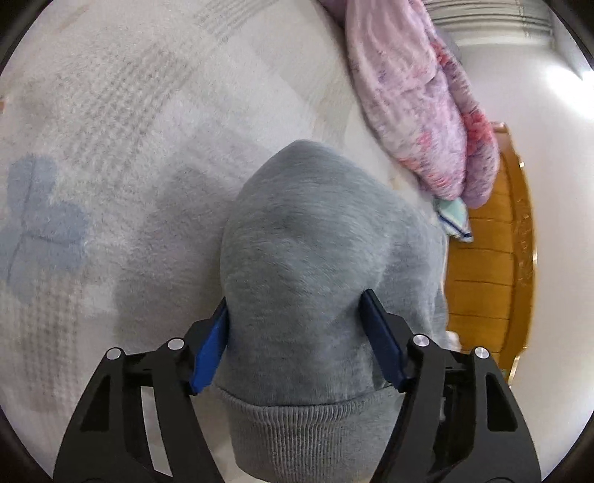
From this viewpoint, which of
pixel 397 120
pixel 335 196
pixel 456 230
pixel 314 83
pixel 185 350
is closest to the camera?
pixel 185 350

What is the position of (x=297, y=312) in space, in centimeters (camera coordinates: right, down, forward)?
(0.0, 3.1, 9.1)

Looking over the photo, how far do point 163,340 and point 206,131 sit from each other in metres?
0.154

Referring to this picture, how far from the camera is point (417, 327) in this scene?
119 mm

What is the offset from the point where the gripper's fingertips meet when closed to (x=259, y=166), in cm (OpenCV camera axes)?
(-3.2, -9.5, 5.4)

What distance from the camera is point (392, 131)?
0.359 metres

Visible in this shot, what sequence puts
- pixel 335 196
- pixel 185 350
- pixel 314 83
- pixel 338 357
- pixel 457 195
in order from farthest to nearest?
1. pixel 457 195
2. pixel 314 83
3. pixel 335 196
4. pixel 338 357
5. pixel 185 350

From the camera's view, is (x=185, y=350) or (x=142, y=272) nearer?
(x=185, y=350)

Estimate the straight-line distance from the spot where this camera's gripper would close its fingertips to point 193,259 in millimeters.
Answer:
76

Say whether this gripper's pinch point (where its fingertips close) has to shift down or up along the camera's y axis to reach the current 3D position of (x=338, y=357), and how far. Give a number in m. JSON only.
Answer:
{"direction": "down", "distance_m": 0.020}

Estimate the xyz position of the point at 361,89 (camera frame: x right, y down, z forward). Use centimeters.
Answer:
(10.9, -25.0, 31.3)

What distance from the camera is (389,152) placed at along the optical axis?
1.335 feet

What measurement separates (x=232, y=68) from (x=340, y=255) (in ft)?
0.595

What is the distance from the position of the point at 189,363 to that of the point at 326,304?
0.203 feet

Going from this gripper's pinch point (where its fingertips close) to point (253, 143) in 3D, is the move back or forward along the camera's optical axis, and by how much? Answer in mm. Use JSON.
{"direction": "forward", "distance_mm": 48}

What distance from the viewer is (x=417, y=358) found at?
0.214 feet

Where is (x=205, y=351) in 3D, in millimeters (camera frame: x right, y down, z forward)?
(-35, 43, 73)

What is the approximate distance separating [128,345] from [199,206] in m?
0.110

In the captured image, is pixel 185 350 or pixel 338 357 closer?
pixel 185 350

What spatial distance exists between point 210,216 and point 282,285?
0.089 metres

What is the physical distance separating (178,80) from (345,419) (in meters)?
0.233

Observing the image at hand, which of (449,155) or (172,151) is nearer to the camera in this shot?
(172,151)

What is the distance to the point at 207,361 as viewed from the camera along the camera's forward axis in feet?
0.241

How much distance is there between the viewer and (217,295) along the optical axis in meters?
0.160

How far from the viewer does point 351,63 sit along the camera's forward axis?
0.958ft

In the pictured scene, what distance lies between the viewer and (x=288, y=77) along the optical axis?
203mm

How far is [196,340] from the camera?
76mm
